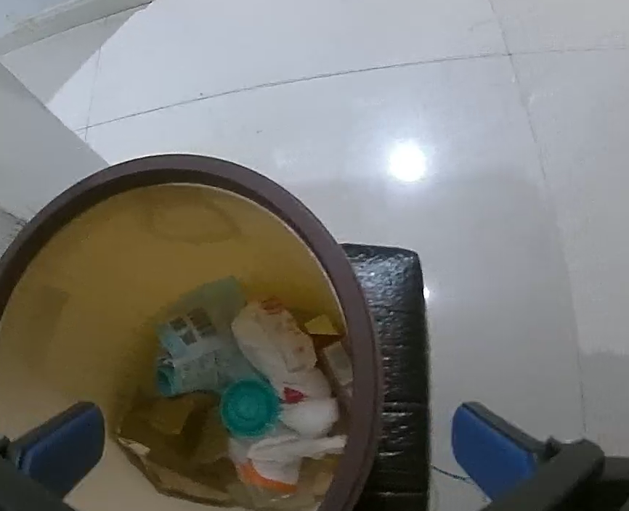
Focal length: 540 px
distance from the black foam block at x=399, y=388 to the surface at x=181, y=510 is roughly 9 inches
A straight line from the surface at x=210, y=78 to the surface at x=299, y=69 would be 7 inches long.
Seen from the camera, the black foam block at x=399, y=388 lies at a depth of 19 inches.
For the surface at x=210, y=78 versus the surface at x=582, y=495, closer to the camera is the surface at x=582, y=495.
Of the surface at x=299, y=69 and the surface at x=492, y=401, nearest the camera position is the surface at x=492, y=401.
